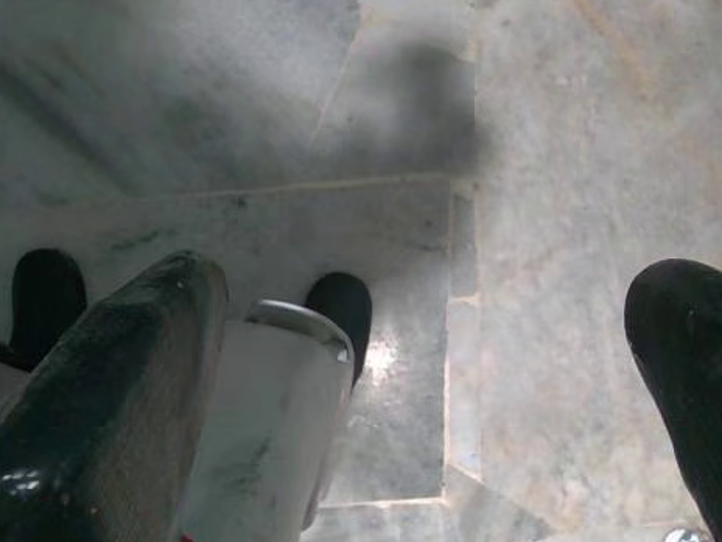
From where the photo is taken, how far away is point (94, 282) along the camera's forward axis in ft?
2.137

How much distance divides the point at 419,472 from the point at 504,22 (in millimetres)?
469

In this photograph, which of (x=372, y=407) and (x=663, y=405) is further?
(x=372, y=407)

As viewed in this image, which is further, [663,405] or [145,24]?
[145,24]

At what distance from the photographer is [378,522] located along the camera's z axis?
2.265 ft

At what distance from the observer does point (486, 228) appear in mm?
633

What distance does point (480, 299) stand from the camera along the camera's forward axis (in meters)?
0.641

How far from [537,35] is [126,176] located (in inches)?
17.06

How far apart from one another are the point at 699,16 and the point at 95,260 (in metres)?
0.657

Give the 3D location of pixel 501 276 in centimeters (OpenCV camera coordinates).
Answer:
(14.4, 0.6, 64.3)

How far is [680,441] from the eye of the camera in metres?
0.087

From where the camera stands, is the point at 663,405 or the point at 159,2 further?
the point at 159,2

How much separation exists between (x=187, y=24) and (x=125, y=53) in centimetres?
6.8

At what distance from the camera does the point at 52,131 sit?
0.626 metres

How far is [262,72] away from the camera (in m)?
0.616

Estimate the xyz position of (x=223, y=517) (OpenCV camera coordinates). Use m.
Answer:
(-0.032, 0.057, 0.147)

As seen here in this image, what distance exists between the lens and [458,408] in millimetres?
660

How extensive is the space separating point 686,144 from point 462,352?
0.313m

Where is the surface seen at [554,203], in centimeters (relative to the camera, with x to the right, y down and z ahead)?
(19.9, -7.0, 64.0)

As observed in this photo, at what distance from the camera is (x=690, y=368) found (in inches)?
3.18

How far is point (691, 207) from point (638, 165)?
0.240 feet
